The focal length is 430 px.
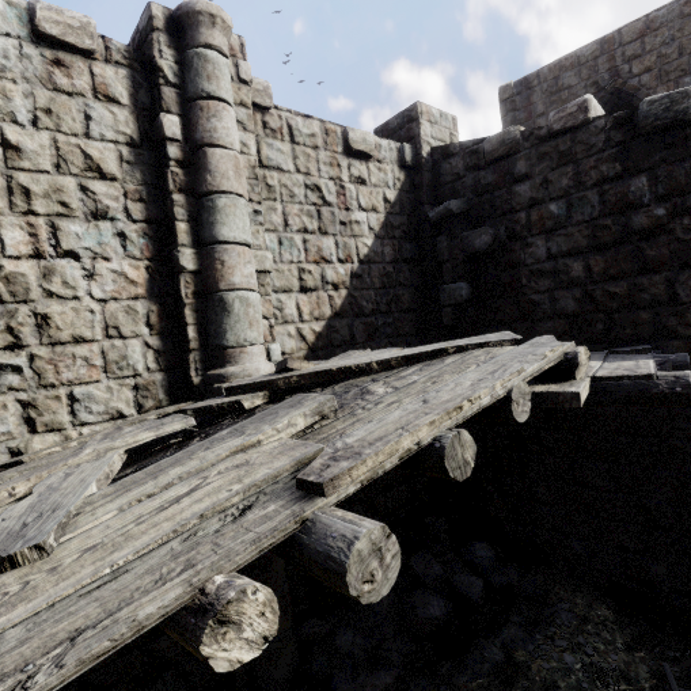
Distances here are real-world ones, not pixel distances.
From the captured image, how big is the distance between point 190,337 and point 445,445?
422 cm

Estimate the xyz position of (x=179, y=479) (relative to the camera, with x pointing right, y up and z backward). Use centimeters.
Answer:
(-96, -79, -251)

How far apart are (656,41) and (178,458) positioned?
45.6 ft

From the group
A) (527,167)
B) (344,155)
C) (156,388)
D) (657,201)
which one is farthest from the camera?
(344,155)

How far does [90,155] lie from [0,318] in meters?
2.16

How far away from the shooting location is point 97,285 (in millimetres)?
5334

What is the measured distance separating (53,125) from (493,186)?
6.57 m

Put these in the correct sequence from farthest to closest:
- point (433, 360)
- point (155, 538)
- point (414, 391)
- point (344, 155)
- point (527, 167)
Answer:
point (344, 155), point (527, 167), point (433, 360), point (414, 391), point (155, 538)

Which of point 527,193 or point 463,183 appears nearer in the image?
point 527,193

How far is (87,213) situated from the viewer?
5.35 metres

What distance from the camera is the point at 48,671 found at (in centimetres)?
128

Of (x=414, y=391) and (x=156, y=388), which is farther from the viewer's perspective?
(x=156, y=388)

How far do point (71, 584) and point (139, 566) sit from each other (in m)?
0.26

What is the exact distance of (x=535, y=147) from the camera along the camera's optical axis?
7.35 m

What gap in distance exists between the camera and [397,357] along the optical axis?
455 cm

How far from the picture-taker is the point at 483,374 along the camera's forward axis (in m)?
3.31

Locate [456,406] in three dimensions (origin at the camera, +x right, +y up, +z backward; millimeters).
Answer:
(692, -383, -2642)

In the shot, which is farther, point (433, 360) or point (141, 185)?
point (141, 185)

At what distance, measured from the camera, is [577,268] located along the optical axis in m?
6.88

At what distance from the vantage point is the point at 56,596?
168 centimetres

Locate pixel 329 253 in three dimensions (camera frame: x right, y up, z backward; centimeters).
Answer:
(-26, 156, -760)

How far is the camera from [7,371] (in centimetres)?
471

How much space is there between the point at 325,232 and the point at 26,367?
467 centimetres
